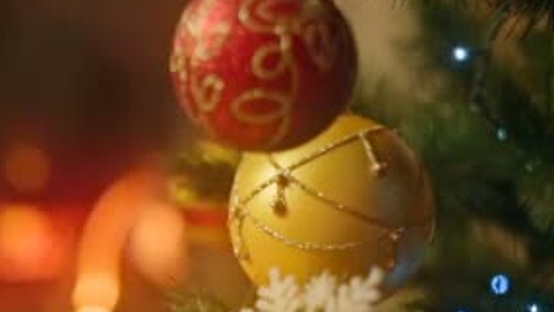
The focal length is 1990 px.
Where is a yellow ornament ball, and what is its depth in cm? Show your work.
Location: (334, 206)
Edge pixels: (229, 219), (432, 194)
Apparent size = √((432 − 229)² + (219 − 194)²) = 205 px
True size ≈ 8.0 cm
Depth = focal length × true size / apparent size = 1990 × 8.0 / 205 = 77.7 cm
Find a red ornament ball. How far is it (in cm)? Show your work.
Location: (264, 61)
Edge pixels: (175, 39), (355, 84)
Apparent size = √((355 − 175)² + (84 − 39)²) = 186 px
True size ≈ 6.9 cm
Depth = focal length × true size / apparent size = 1990 × 6.9 / 186 = 73.8 cm
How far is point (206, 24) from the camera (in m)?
0.749
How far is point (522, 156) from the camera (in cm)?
84.5
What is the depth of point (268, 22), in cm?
74.1
